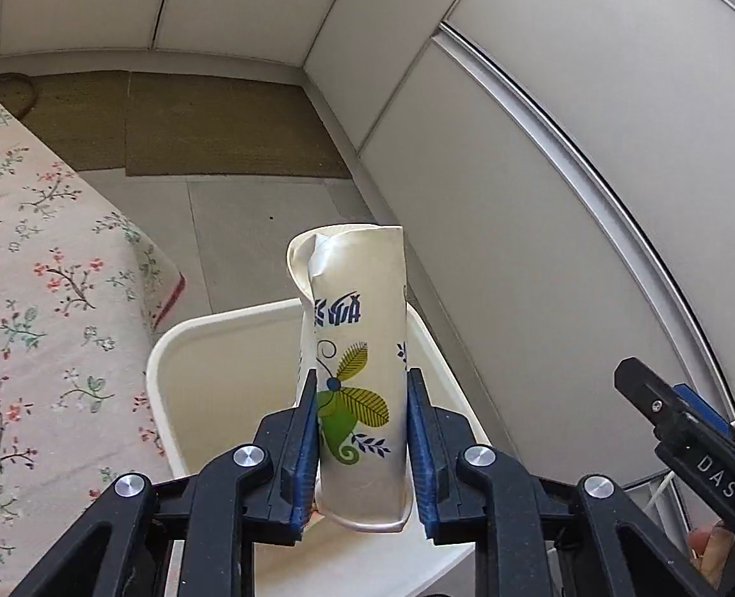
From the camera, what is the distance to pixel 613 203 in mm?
376

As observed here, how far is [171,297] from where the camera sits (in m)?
0.361

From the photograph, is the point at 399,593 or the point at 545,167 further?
the point at 545,167

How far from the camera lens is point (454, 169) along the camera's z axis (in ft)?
1.876

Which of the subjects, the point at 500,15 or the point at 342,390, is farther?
the point at 500,15

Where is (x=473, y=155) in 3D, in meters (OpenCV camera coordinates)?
(0.156, -0.208, 0.538)

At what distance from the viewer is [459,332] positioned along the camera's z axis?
1.986ft

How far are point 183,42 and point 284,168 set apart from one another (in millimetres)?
418

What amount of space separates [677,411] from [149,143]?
837 millimetres

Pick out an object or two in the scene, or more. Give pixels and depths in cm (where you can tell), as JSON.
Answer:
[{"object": "floral cloth", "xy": [15, 329]}, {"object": "squashed white paper cup", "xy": [358, 353], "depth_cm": 9.2}, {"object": "white bin", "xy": [174, 353], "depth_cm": 23.2}, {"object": "straw mat", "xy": [214, 123], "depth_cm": 75.6}]

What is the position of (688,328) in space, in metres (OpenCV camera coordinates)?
(0.349, 0.036, 0.324)

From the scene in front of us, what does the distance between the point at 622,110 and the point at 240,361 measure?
47.6 centimetres

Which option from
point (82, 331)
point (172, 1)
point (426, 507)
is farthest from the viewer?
point (172, 1)

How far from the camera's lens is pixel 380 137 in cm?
70.1

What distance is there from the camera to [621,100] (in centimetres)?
34.6

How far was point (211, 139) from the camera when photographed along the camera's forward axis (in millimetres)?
726

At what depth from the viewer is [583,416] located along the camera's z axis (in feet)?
1.434

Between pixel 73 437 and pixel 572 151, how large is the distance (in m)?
0.542
